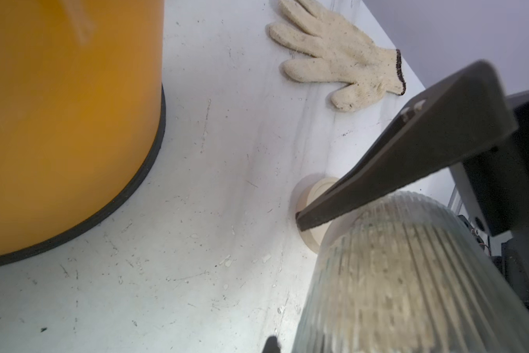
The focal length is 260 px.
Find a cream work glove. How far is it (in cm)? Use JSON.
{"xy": [336, 60], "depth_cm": 34.9}
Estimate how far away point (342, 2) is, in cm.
40.0
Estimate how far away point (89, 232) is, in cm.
19.0
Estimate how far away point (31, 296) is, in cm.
16.8
